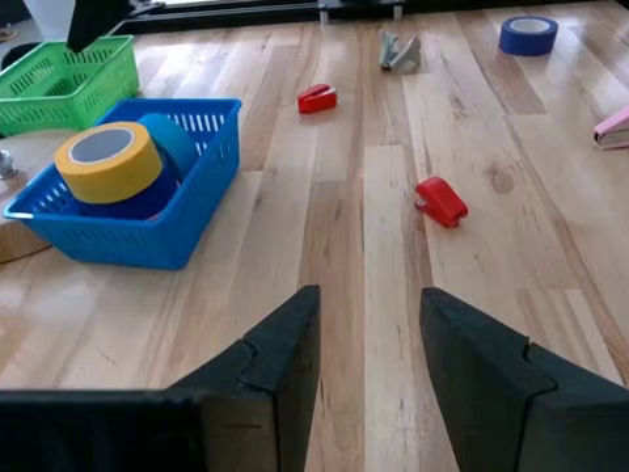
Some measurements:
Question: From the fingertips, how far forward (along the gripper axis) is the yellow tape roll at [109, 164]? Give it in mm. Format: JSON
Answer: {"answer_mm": 173}

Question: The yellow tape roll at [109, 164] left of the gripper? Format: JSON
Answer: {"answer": true}

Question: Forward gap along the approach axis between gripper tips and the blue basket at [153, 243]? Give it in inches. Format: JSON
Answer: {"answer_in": 6.3}

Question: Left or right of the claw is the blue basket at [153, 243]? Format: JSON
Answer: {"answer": "left"}

